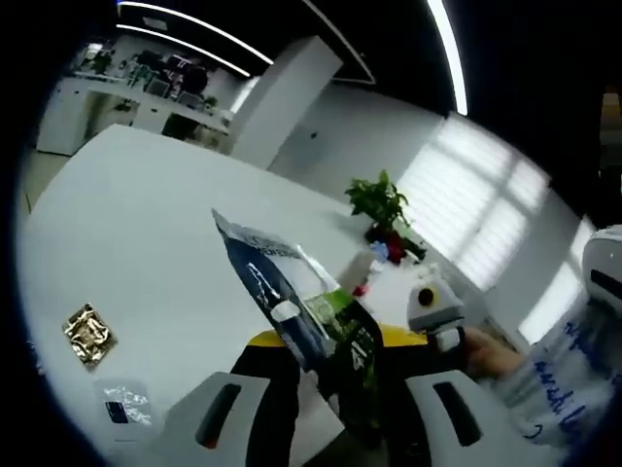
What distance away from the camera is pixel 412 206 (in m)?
2.396

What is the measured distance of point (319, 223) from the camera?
90.2 centimetres

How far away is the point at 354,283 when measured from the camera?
0.764 feet

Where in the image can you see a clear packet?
(121, 406)

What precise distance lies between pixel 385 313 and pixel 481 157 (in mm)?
2606

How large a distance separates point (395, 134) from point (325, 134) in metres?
1.111

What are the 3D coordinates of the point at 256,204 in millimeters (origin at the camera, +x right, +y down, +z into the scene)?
(-248, -116, 644)

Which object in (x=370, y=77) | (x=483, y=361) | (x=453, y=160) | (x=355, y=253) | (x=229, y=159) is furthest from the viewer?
(x=370, y=77)

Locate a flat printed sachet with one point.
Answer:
(301, 326)

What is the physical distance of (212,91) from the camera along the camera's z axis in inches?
128.74

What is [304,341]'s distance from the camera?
3.28 inches

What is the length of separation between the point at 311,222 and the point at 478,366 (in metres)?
0.758

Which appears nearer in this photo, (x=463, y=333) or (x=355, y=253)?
(x=463, y=333)

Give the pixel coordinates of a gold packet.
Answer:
(88,335)

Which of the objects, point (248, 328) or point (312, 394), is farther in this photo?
point (248, 328)

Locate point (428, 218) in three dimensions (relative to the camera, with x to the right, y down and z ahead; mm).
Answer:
(1179, -261, 2299)

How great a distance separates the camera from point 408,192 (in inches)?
95.68

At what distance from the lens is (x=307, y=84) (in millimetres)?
2192

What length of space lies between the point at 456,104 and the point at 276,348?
3027 mm

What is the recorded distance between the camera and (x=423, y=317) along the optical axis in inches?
9.40
